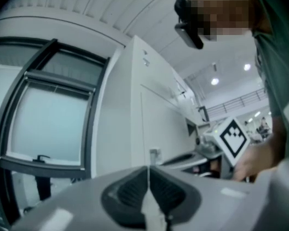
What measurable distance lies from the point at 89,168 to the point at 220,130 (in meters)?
0.84

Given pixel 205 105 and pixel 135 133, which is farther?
pixel 205 105

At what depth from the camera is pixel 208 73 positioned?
4174mm

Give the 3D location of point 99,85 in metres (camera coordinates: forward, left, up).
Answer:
(0.902, 0.530, 0.361)

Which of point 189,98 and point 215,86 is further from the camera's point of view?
point 215,86

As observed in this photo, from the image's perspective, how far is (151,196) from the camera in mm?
122

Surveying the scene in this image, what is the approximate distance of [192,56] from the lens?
4.490ft

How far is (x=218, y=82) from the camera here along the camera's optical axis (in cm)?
464.6

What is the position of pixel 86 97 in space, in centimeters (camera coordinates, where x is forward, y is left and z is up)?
(80.4, 63.3, 21.3)

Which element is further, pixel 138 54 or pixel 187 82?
pixel 187 82

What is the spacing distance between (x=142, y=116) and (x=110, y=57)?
1446 millimetres

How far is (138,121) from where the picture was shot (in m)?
0.18

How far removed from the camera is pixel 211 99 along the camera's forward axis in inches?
212.68

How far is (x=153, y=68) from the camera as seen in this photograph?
35.9 centimetres

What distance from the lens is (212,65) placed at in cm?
346.6

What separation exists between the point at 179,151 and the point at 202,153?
12.6cm

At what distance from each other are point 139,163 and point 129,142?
46 millimetres

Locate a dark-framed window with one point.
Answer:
[43,122]
